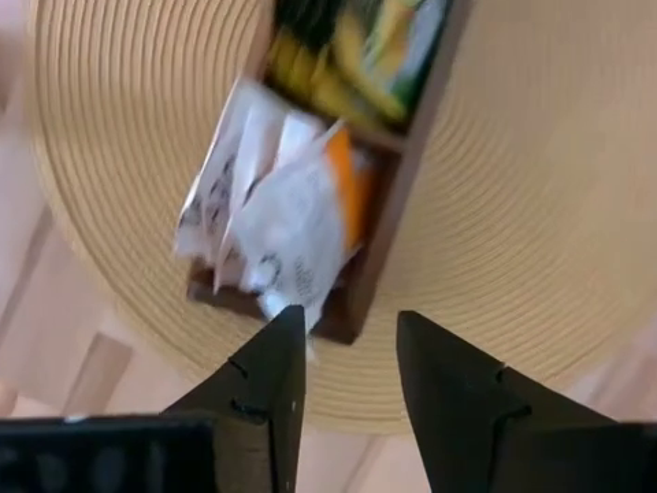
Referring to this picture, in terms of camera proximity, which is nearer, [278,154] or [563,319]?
[278,154]

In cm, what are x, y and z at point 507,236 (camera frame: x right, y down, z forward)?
(9.5, -0.5, 23.9)

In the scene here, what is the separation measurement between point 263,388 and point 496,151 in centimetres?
20.5

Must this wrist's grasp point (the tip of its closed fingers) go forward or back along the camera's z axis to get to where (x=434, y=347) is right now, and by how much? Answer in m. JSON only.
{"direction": "back", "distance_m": 0.025}

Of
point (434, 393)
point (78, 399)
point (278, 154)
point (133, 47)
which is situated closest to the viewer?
point (434, 393)

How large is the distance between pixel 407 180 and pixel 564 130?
0.107 m

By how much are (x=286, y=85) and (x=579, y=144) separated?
16.9 cm

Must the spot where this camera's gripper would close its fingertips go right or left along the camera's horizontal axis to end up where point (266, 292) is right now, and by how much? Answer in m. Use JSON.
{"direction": "left", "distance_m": 0.029}

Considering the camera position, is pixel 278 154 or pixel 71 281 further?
pixel 71 281

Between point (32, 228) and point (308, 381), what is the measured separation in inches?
6.64

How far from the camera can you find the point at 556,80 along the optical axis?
22.9 centimetres

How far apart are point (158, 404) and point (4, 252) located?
116 mm

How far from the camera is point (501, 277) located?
242 millimetres

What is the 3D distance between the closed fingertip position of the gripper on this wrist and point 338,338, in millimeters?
69

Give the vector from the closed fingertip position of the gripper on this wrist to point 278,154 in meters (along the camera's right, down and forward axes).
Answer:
(-0.025, -0.052, 0.044)

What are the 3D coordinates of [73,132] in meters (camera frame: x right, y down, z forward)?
(-0.130, -0.058, 0.221)

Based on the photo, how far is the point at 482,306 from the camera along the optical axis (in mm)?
244

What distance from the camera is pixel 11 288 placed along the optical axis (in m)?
0.231

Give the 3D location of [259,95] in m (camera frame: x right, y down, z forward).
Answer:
(-0.024, -0.051, 0.150)

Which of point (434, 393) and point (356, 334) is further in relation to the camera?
point (356, 334)

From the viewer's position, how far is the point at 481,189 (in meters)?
0.235

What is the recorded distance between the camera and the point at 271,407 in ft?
0.205

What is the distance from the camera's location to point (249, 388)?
0.066 meters

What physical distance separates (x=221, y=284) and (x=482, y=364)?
109mm

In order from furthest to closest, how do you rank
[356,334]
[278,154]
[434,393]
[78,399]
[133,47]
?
1. [78,399]
2. [133,47]
3. [356,334]
4. [278,154]
5. [434,393]

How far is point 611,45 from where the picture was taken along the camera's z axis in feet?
0.749

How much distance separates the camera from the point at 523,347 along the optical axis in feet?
0.814
